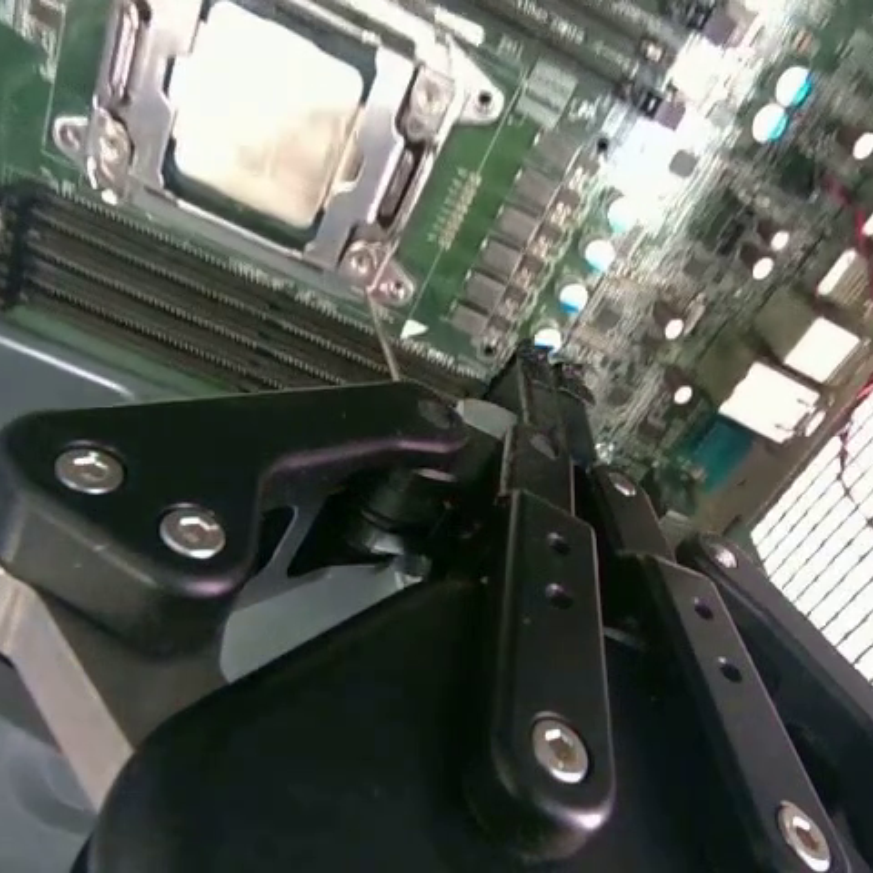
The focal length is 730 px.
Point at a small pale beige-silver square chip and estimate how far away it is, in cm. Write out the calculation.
Location: (266, 117)
Opposite edges: (174, 80), (338, 150)
Span in pixels = sqrt((338 - 174)^2 + (150 - 80)^2) = 178 px
True span ≈ 4.2 cm
Distance from the camera = focal length * true span / span in pixels = 730 * 4.2 / 178 = 17.2 cm
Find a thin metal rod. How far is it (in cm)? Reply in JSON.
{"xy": [381, 328], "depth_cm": 21.5}
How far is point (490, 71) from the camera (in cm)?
17.8
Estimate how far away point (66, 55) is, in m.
0.178
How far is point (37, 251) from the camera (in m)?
0.201
